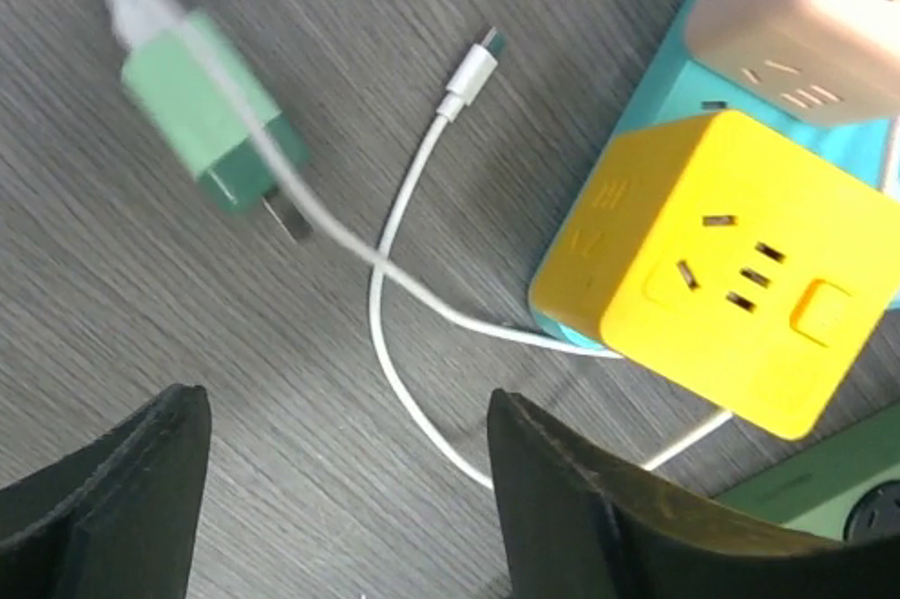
The side offset from the fingertips to the plug at <218, 127> works out to 33 mm to the left.
The along-axis distance from the fingertips to the plug at <218, 127> works out to 73 mm.
